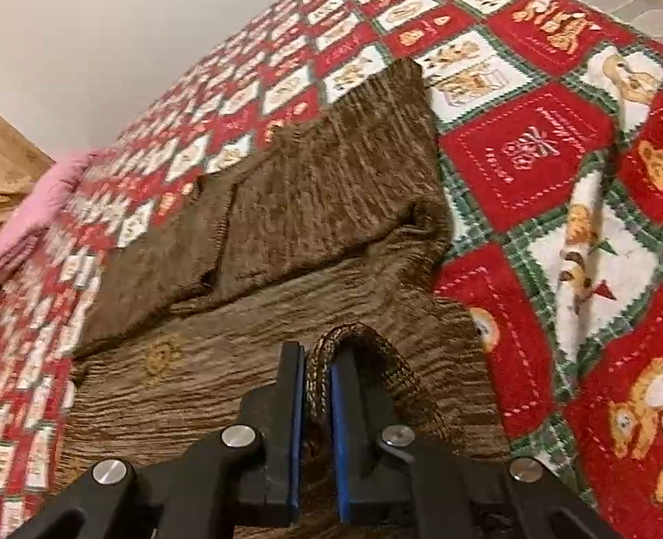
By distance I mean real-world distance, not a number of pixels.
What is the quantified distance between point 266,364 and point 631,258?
205 mm

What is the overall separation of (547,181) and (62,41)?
2489 millimetres

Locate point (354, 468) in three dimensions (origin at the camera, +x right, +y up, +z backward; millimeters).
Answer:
(5, -38, -73)

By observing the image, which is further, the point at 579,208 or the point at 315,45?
the point at 315,45

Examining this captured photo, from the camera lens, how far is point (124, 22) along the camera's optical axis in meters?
1.749

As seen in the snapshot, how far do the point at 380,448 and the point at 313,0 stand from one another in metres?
0.933

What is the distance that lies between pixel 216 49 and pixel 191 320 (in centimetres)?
124.8

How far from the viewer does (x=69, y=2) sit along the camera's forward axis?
5.166 feet

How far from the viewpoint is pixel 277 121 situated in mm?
481

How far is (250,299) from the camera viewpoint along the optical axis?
0.959ft

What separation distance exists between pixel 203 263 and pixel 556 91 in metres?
0.315

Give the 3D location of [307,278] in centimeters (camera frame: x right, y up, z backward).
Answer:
(-1.5, -0.6, -26.6)

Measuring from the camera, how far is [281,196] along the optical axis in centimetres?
33.5

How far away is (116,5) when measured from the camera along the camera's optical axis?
1.676 m

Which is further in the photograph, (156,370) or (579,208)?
(156,370)

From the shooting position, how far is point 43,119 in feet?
6.227

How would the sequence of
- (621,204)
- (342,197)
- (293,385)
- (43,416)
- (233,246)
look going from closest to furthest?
1. (293,385)
2. (621,204)
3. (342,197)
4. (233,246)
5. (43,416)

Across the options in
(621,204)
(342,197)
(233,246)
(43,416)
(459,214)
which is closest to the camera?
(621,204)

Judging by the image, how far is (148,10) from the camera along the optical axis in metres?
1.748

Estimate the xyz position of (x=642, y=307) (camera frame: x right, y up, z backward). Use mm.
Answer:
(123, -17, -131)

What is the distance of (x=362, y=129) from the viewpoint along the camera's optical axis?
310 millimetres

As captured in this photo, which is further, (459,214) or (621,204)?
(459,214)
